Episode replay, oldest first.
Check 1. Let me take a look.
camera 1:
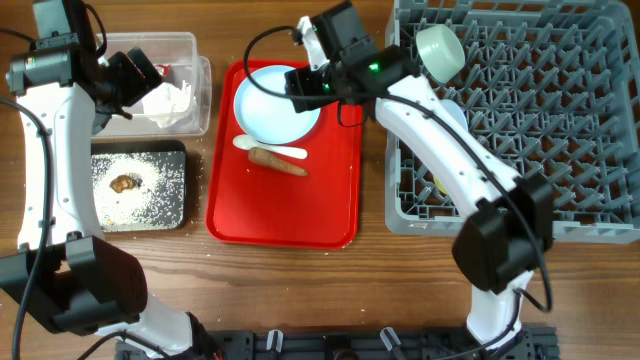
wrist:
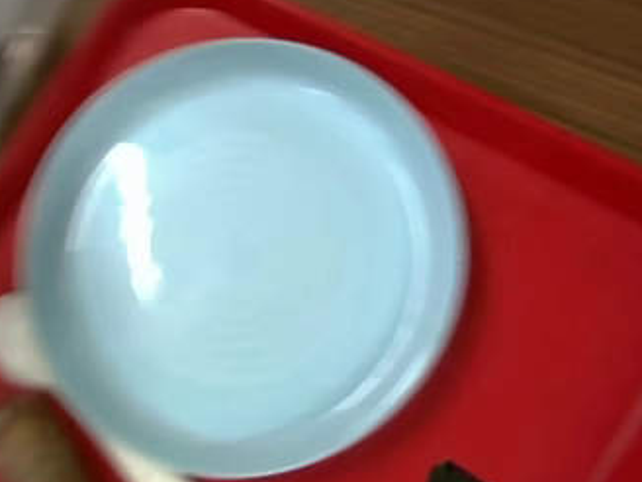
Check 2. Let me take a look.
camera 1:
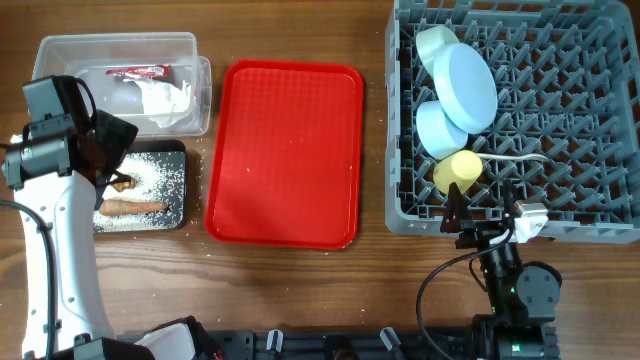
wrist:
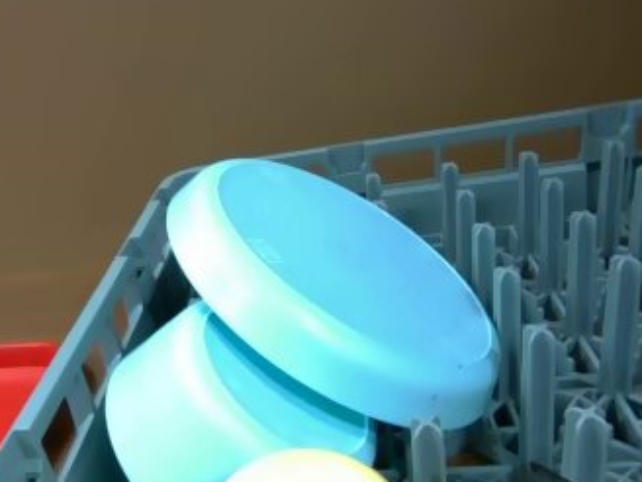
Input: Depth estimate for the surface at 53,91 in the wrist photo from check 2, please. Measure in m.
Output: 0.565
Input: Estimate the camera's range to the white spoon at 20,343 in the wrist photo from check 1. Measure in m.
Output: 0.274
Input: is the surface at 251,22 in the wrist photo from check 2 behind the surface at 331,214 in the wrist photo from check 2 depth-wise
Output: Yes.
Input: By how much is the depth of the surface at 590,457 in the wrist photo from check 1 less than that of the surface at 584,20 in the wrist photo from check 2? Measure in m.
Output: 0.324
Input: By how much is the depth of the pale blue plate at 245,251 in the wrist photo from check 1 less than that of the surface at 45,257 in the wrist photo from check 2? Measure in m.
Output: 0.352
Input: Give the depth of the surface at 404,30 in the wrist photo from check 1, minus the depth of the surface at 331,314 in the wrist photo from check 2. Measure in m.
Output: 0.047
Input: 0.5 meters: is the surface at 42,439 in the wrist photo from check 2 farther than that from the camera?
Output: No.
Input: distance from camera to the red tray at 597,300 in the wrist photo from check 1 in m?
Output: 0.271
